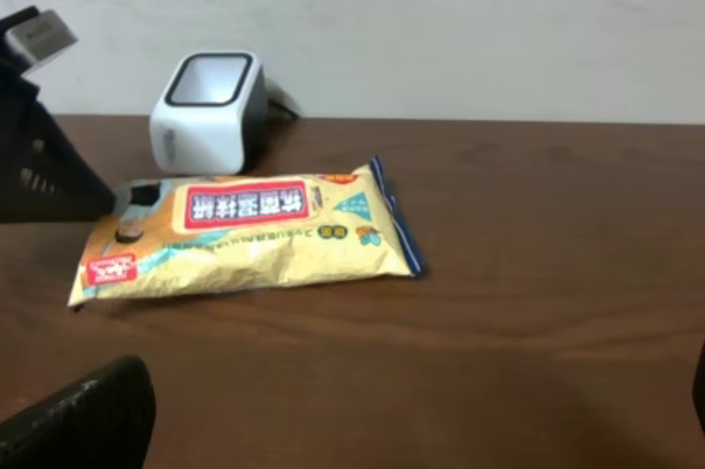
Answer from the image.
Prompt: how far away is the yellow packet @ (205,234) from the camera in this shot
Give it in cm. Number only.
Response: 35.4

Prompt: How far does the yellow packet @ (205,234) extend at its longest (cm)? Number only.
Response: 21.4

